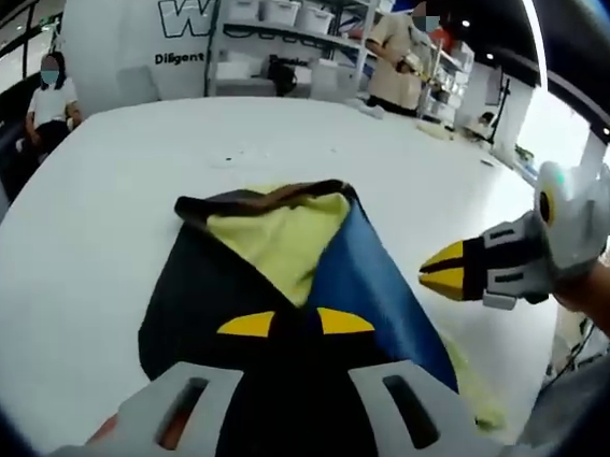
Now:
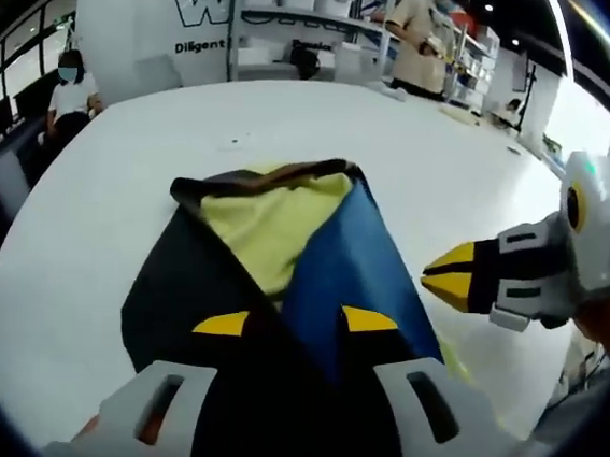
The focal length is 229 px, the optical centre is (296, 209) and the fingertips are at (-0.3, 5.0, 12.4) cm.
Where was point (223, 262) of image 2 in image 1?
[242, 279]
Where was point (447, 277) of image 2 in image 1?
[442, 273]
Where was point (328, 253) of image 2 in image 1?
[340, 269]
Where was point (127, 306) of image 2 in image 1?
[144, 328]
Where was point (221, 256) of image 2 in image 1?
[240, 273]
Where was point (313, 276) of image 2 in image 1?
[331, 290]
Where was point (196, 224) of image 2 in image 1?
[208, 242]
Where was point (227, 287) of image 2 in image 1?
[251, 306]
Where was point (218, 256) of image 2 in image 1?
[236, 273]
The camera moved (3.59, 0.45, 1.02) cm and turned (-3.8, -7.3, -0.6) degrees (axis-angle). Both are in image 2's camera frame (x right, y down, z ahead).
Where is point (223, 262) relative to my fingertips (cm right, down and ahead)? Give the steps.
In image 1: (242, 279)
Lens distortion: small
With the camera's turn undone = (242, 279) rotated by (3.8, 7.3, 0.6) degrees = (272, 261)
Parallax in x = 272 - 223 = 49 px
Pixels from centre = 272 - 296 = -24 px
Depth = (focal length * move right - pixels from centre * move ahead) / parallax = (229 * 3.59 - (-24) * 1.02) / 49 = (822.11 - (-24.48)) / 49 = 846.59 / 49 = 17.3 cm
Right of the camera ~ -5.8 cm
Down from the camera ~ 4.3 cm
Offset = (right, down, depth) - fingertips = (-5.8, 4.3, 17.3) - (-0.3, 5.0, 12.4) = (-5.5, -0.7, 4.9) cm
Between the fingers? no
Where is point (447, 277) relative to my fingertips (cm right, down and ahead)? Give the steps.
In image 1: (442, 273)
Lens distortion: too large to triangulate
Estimated depth ~ 13.5 cm
Right of the camera ~ 11.0 cm
Down from the camera ~ 5.0 cm
Offset = (right, down, depth) - fingertips = (11.0, 5.0, 13.5) - (-0.3, 5.0, 12.4) = (11.3, 0.0, 1.1) cm
Between the fingers? no
